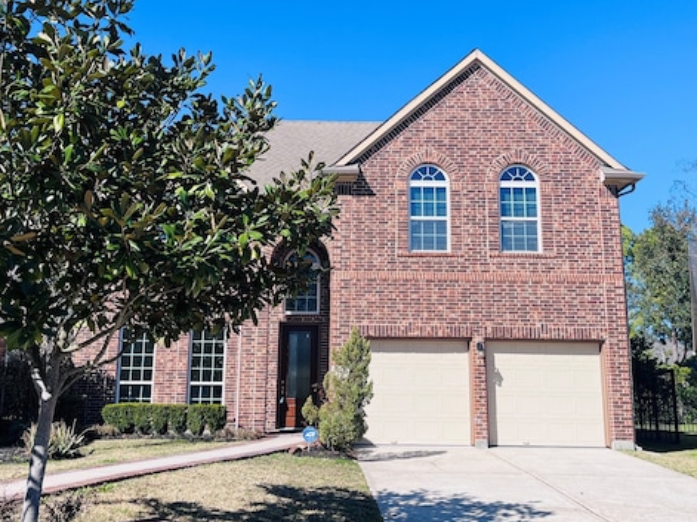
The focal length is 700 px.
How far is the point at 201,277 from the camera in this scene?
5.00m

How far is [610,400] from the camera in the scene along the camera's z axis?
1595 centimetres

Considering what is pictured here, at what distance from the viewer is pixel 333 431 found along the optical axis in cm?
1385

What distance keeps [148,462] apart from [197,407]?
436cm

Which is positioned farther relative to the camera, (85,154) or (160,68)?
(160,68)

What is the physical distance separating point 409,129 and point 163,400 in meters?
8.98

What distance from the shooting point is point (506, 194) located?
16.9 metres

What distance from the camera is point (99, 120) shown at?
5.52 meters

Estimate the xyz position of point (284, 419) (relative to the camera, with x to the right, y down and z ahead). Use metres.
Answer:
(-1.57, 3.92, 17.55)

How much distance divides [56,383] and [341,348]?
860 centimetres

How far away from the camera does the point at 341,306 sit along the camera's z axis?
643 inches

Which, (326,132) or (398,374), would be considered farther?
(326,132)

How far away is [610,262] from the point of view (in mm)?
16413

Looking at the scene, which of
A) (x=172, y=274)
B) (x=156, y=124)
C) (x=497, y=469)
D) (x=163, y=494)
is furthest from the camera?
(x=497, y=469)

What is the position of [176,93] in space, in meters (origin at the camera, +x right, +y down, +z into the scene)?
(-1.68, -1.64, 6.84)

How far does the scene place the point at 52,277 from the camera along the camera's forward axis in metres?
5.52

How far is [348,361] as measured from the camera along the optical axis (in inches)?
564

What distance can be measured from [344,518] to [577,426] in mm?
9116

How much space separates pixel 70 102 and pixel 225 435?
39.8ft

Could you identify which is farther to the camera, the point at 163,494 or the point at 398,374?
the point at 398,374

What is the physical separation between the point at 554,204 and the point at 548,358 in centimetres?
365

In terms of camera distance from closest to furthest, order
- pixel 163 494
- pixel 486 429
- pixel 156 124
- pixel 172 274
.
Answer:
pixel 172 274 < pixel 156 124 < pixel 163 494 < pixel 486 429

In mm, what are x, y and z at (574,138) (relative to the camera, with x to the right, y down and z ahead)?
(5537, -3004, 16967)
